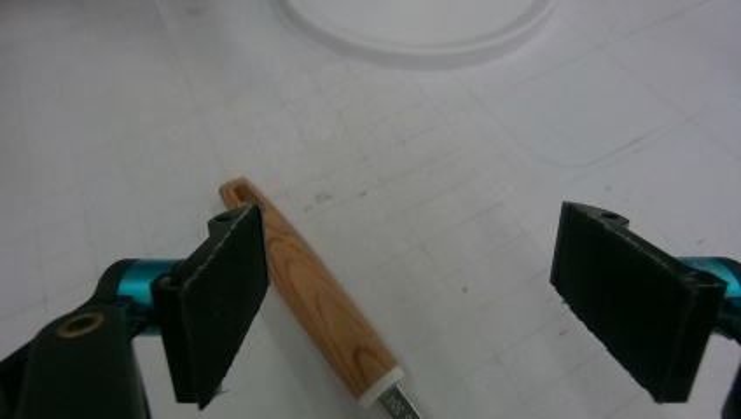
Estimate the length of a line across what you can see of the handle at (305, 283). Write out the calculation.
Physical size ≈ 2.1 cm
Endpoints: (284, 300), (326, 268)
Size in pixels = √((326 − 284)² + (300 − 268)²) = 53 px
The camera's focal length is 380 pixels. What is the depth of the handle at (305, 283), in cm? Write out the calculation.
Depth = focal length × physical size / size in pixels = 380 × 2.1 / 53 = 15.1 cm
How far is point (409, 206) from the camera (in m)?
0.19
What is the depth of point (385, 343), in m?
0.16
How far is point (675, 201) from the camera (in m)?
0.19
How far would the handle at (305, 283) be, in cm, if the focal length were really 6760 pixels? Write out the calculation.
Depth = focal length × physical size / size in pixels = 6760 × 2.1 / 53 = 267.8 cm
